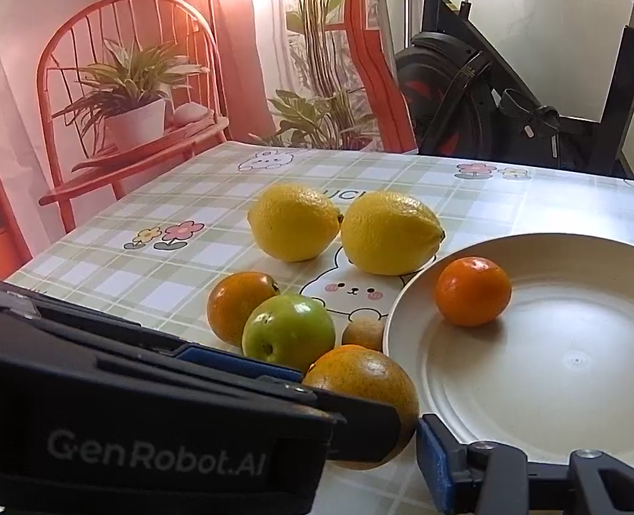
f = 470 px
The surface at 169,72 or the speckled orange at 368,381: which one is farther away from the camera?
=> Farther: the surface at 169,72
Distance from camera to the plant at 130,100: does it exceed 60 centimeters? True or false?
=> true
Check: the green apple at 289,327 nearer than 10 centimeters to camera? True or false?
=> false
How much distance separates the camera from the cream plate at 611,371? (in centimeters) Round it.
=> About 19 centimeters from the camera.
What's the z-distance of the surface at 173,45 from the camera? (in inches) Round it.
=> That's 35 inches.
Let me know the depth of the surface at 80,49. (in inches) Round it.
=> Roughly 30 inches from the viewpoint.
